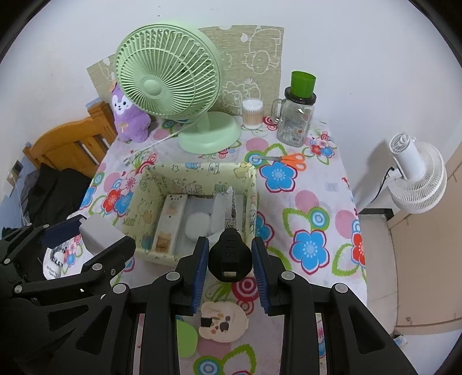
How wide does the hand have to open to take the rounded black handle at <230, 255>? To grasp the rounded black handle at <230, 255>, the gripper must open about 0.032 metres.
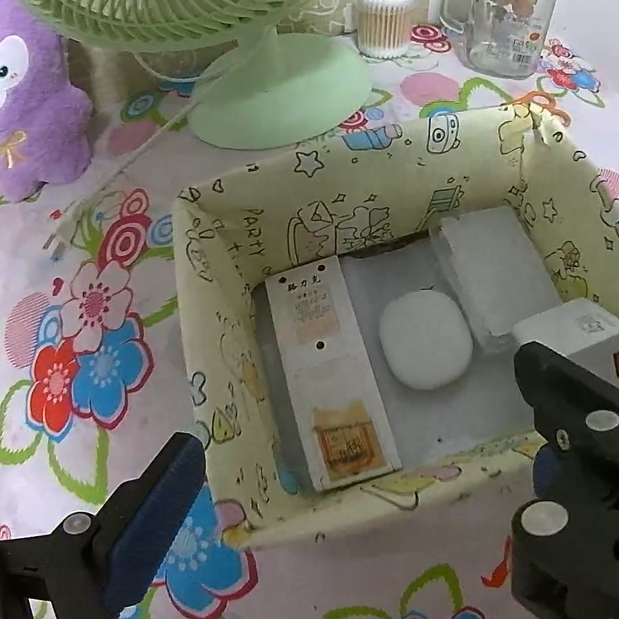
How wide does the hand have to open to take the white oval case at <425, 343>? To grasp the white oval case at <425, 343>, the gripper must open about 0.048 metres.
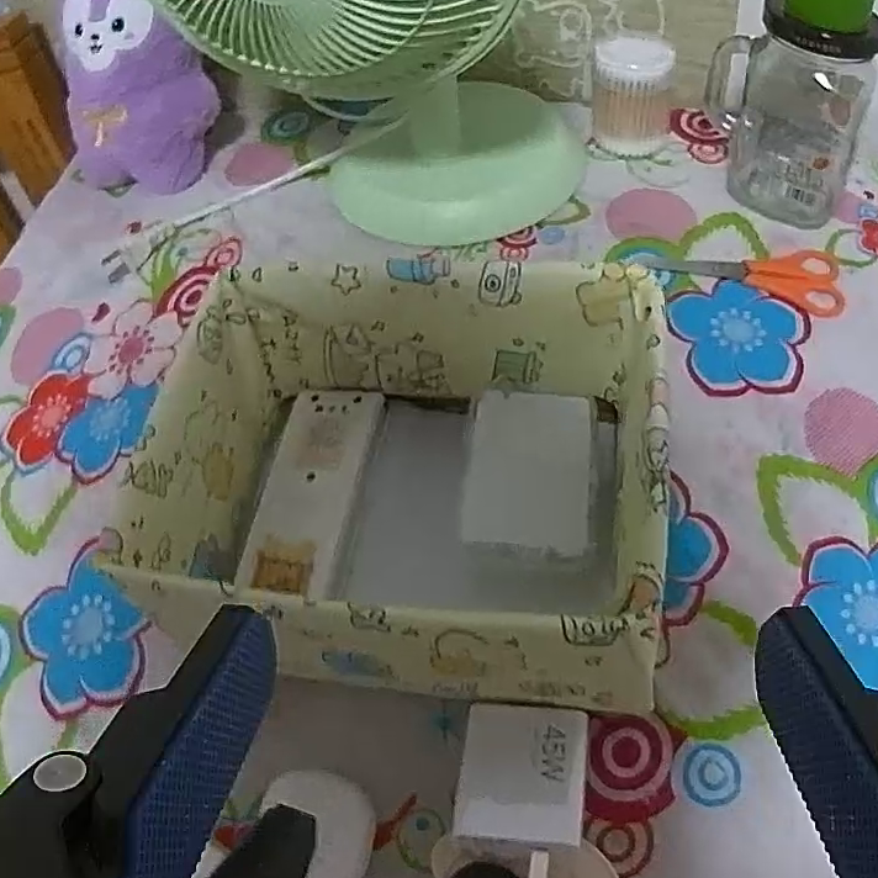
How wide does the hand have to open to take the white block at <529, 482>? To grasp the white block at <529, 482>, the gripper must open about 0.057 metres.
